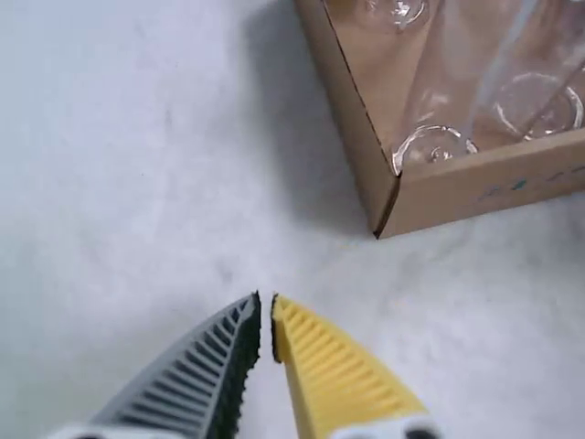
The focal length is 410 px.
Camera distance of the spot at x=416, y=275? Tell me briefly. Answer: Roughly 18.0 cm.
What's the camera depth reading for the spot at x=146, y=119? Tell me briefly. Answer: The depth is 21.7 cm.
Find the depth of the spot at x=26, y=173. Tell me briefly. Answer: Around 21.2 cm.
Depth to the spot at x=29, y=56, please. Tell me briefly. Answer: Depth: 23.3 cm.
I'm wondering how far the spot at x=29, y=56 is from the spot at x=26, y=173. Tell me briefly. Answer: The distance is about 7.3 cm.
